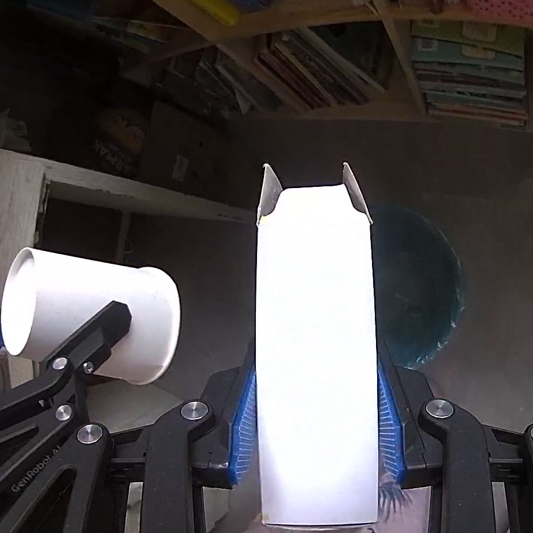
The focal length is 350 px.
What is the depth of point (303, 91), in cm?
72.9
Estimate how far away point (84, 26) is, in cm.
43.8
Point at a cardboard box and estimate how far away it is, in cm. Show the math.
Location: (316, 299)
Endpoints: (256, 347), (375, 345)
Size in the image = √((375 - 256)² + (347 - 345)²) = 119 px
Physical size ≈ 3.4 cm
Depth = focal length × physical size / size in the image = 350 × 3.4 / 119 = 10.0 cm
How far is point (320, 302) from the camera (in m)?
0.102
